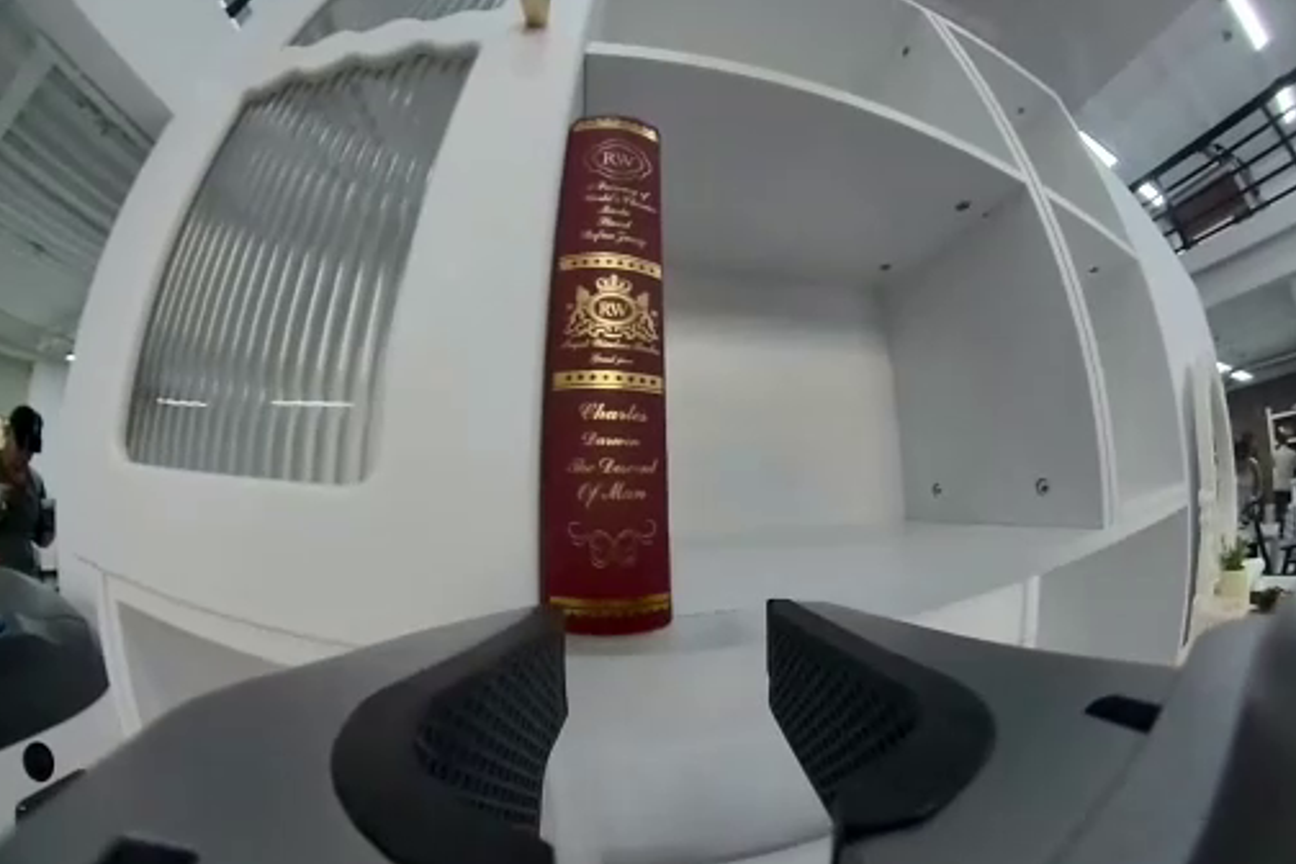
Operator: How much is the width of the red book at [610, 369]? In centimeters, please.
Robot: 4.4
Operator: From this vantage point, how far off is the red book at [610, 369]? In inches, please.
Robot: 5.5
